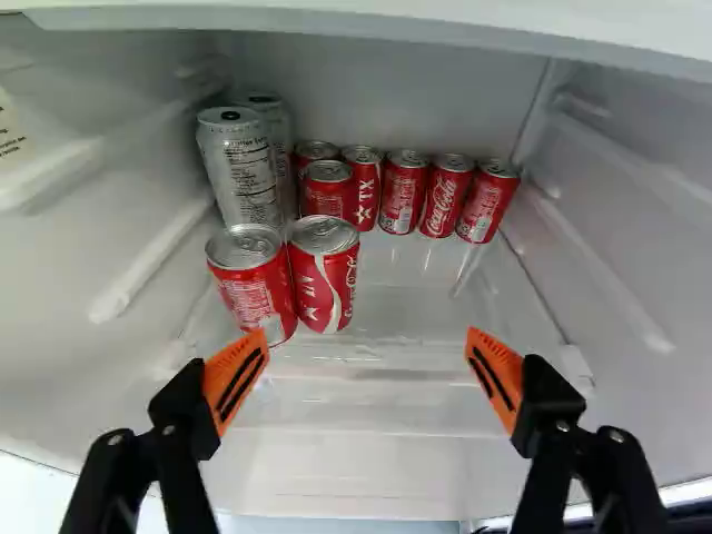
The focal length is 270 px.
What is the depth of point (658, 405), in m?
0.18
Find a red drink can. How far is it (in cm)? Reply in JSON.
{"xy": [248, 261], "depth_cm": 19.3}
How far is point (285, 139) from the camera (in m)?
0.30
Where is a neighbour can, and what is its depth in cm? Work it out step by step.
Position in the image: (406, 166)
Edge pixels: (398, 234), (409, 149)
Size in pixels = √((409 - 398)² + (234 - 149)²) = 86 px
Actual size ≈ 11.0 cm
Distance = focal length × actual size / size in pixels = 270 × 11.0 / 86 = 34.5 cm
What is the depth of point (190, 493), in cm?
8.4
